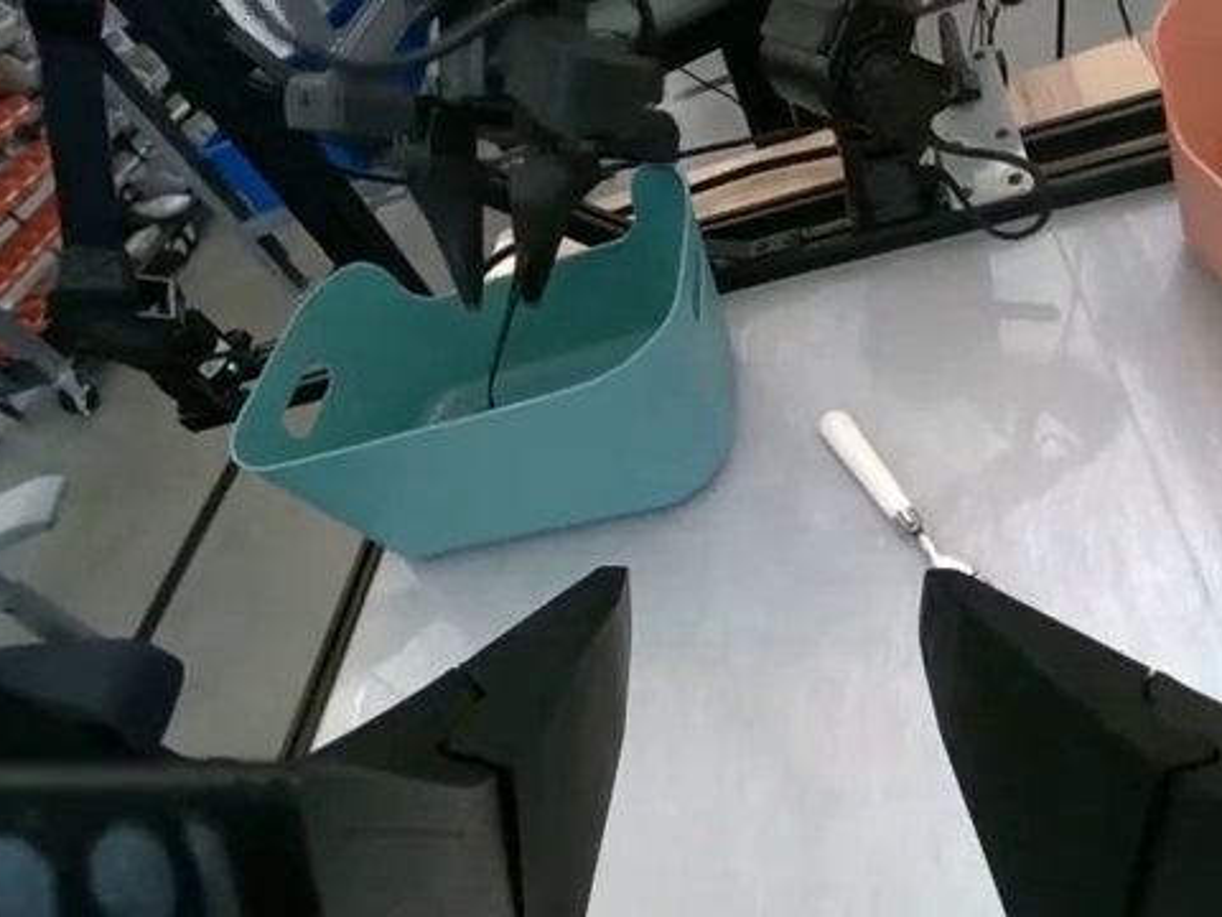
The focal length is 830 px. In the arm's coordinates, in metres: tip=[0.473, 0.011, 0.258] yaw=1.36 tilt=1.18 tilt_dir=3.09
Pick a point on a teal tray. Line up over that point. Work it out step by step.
Teal tray: pixel (446, 472)
Going straight down, the gripper lands: below the image
Offset right in the image ≈ -0.208 m
Offset up in the image ≈ 0.232 m
Image right, in the arm's axes = (cos(yaw), sin(yaw)) = (cos(1.36), sin(1.36)) = (0.209, 0.978)
Image up, in the arm's axes = (-sin(yaw), cos(yaw)) = (-0.978, 0.209)
Move = offset right · image right + offset up · image up = -0.208 · (0.209, 0.978) + 0.232 · (-0.978, 0.209) = (-0.270, -0.155) m
Goal = tip + move = (0.473, 0.011) + (-0.270, -0.155) = (0.203, -0.144) m
Length of the move = √((-0.270)² + (-0.155)²) = 0.311 m
Lined up already (within 0.02 m)? 0.311 ≥ 0.02, so no
